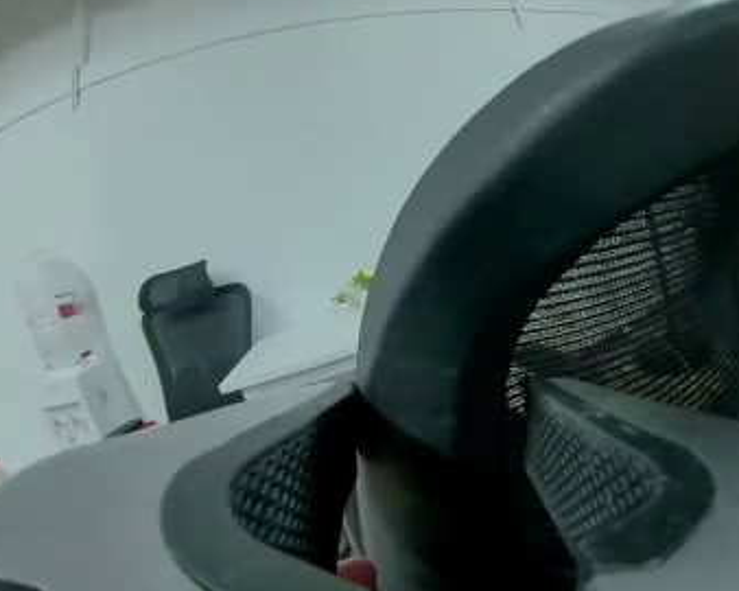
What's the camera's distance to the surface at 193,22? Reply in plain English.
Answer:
The estimated depth of the surface at 193,22 from the camera is 1.45 m.
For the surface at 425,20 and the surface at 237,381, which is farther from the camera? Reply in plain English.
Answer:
Depth comparison of the surface at 425,20 and the surface at 237,381: the farther is the surface at 425,20.
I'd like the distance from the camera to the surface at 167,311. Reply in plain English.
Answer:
Seen from the camera, the surface at 167,311 lies at a depth of 1.50 m.
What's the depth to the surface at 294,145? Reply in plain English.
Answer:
Along the camera's viewing axis, the surface at 294,145 is 1.56 m out.
